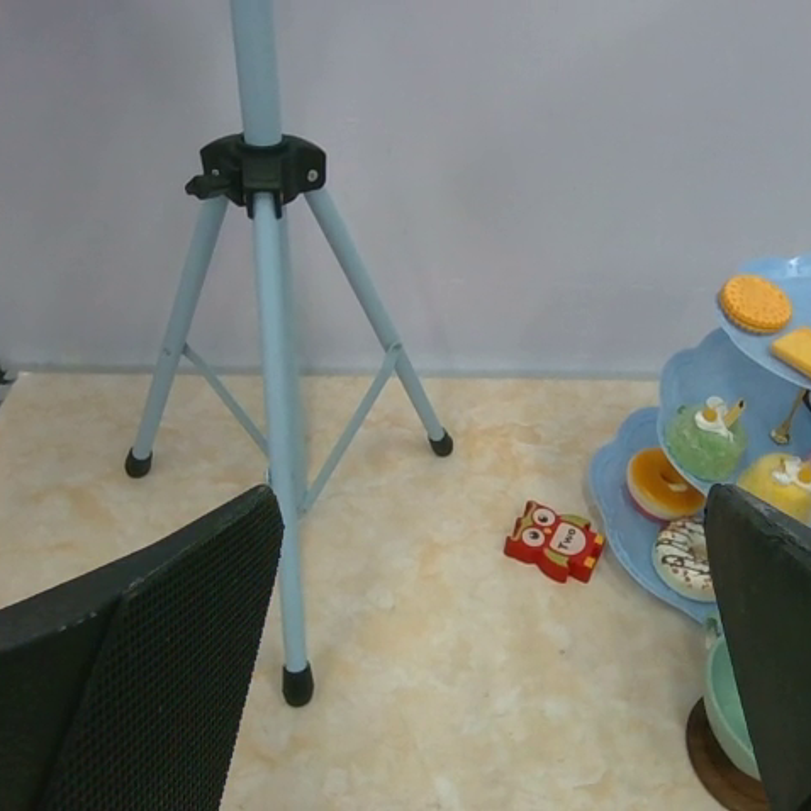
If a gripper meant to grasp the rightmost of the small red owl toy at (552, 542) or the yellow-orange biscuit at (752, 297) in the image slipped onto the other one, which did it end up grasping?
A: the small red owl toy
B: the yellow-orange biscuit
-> A: the small red owl toy
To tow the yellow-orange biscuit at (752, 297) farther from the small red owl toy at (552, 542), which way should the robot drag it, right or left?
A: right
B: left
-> A: right
